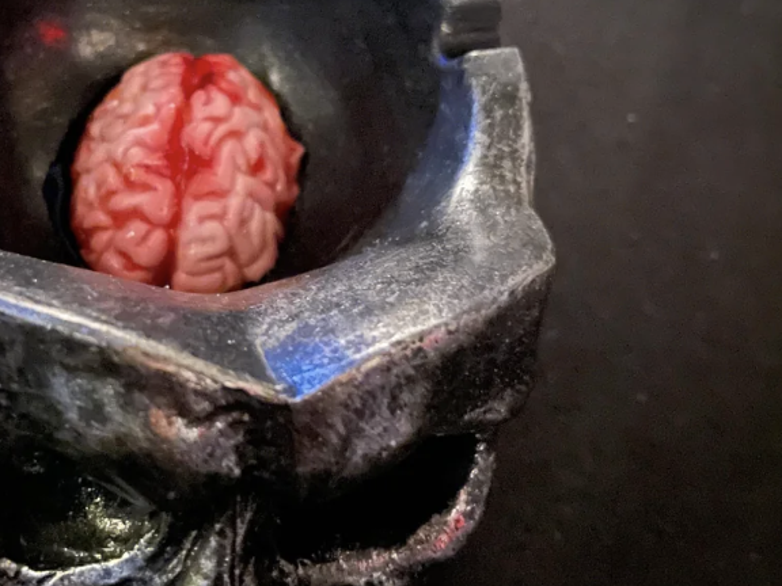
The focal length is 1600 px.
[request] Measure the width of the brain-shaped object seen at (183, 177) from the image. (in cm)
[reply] 4.0 centimeters, roughly.
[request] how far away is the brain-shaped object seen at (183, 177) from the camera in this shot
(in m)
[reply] Roughly 0.289 meters from the viewpoint.
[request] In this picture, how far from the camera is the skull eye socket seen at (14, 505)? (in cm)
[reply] It's about 23.7 centimeters away.
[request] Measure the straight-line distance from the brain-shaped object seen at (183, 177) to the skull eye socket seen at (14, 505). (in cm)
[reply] That's roughly 7.6 centimeters.
